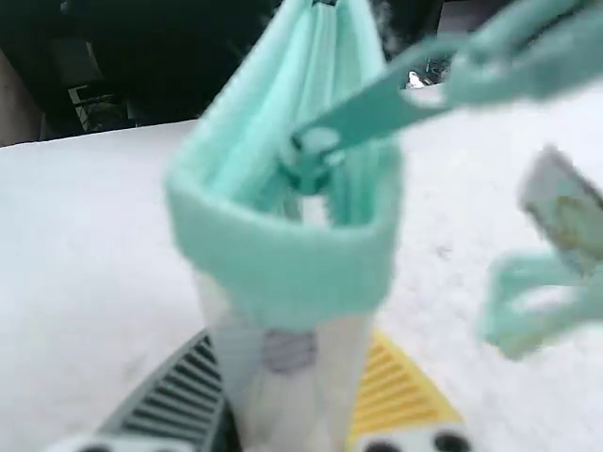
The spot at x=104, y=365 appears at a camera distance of 26.0 cm.
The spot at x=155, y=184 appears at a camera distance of 38.5 cm.
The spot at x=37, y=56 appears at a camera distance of 129.3 cm.
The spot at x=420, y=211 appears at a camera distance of 34.7 cm.
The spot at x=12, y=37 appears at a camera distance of 122.8 cm.
